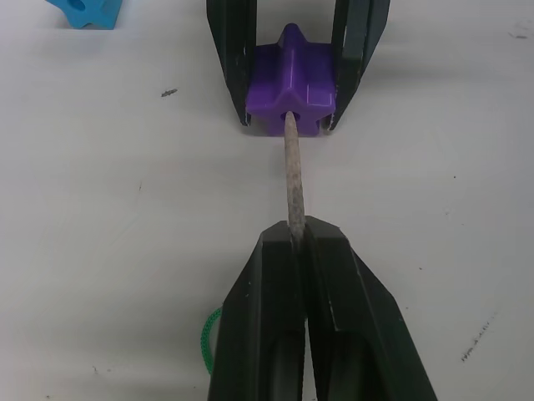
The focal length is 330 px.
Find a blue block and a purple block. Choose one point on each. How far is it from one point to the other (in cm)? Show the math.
Blue block: pixel (106, 17), depth ≈ 16.0 cm
Purple block: pixel (292, 79), depth ≈ 11.2 cm
Difference across the image ≈ 10.0 cm
Depth difference = 16.0 - 11.2 = 4.8 cm
Total distance = √(difference across the image² + depth difference²) = √(10.0² + 4.8²) = 11.1 cm
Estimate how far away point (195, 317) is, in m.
0.113
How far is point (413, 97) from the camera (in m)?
0.135
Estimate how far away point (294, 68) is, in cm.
11.4
